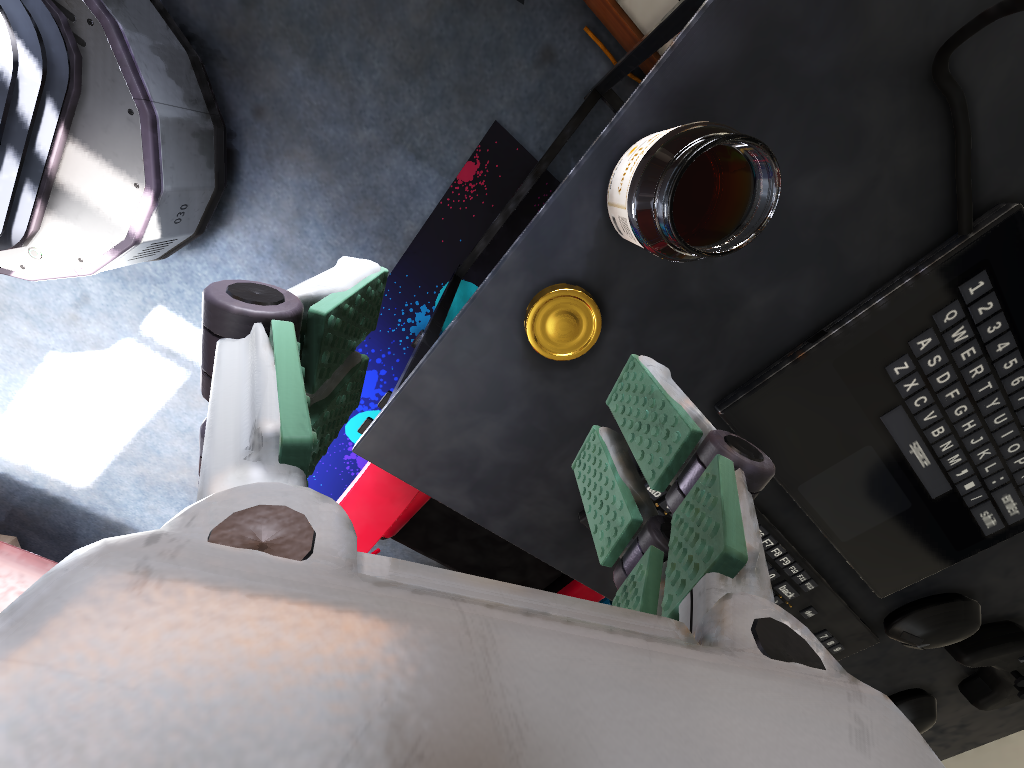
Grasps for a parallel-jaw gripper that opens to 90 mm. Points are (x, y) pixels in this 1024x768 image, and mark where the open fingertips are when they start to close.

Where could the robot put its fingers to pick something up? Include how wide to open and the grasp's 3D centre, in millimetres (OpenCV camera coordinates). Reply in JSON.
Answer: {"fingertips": [[515, 341], [609, 300]], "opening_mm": 78, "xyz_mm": [38, -49, 314]}

